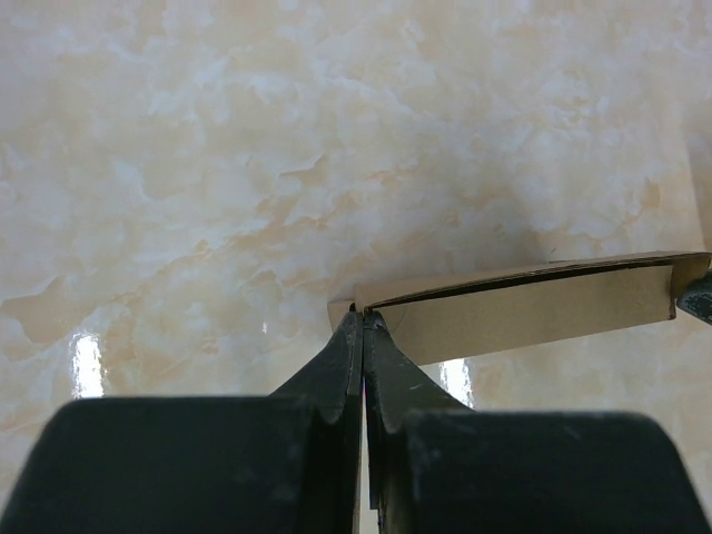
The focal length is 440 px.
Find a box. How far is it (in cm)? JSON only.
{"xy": [458, 316], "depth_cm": 15.6}
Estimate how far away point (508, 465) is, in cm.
3.1
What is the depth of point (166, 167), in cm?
22.7
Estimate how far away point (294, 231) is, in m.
0.235
